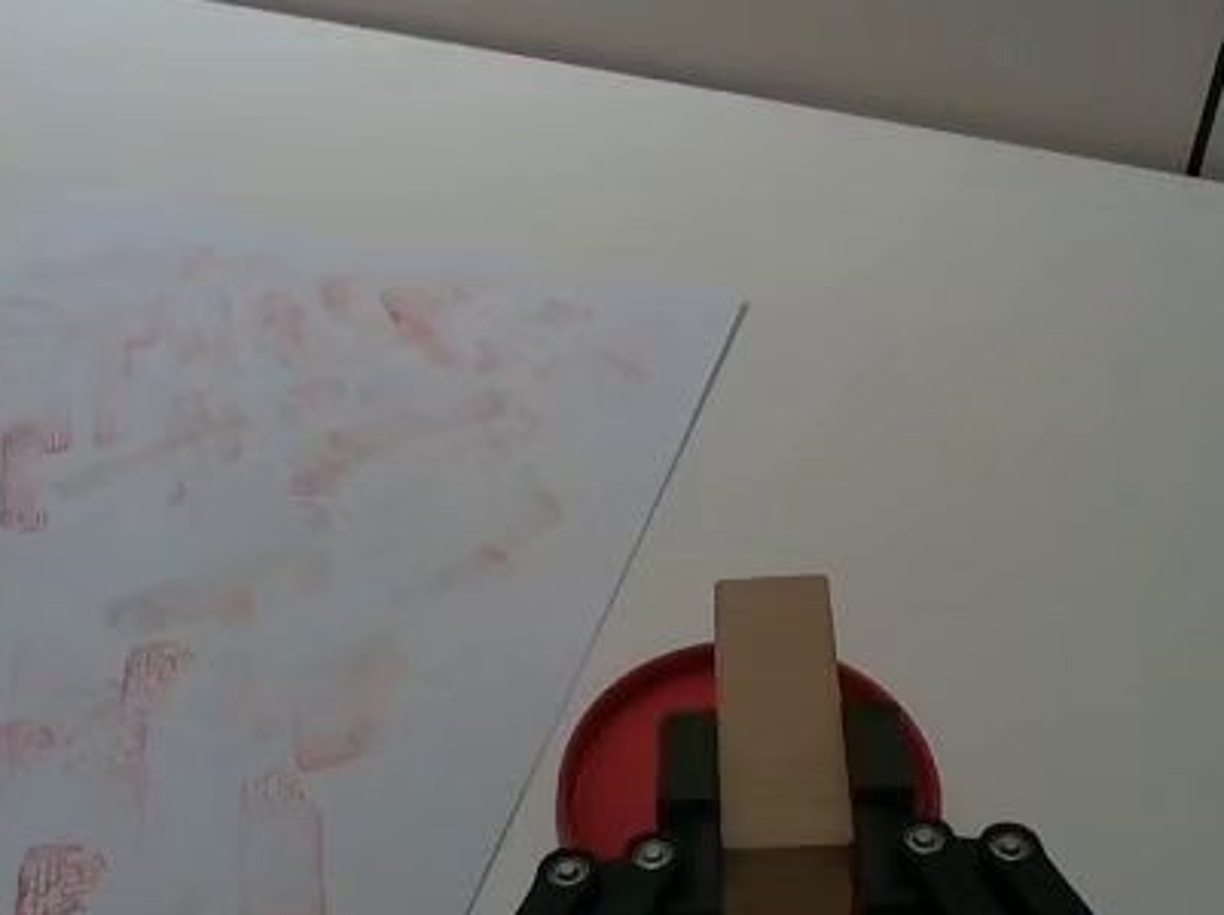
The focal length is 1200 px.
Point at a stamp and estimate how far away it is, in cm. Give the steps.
Pixel: (785, 742)
Edge pixels: (720, 762), (845, 756)
Span in pixels = √((845 - 720)² + (762 - 756)²) = 125 px
True span ≈ 1.7 cm
Depth = focal length × true span / span in pixels = 1200 × 1.7 / 125 = 16.3 cm
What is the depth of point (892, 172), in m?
0.422
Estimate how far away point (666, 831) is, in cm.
15.2
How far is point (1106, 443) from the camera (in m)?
0.300
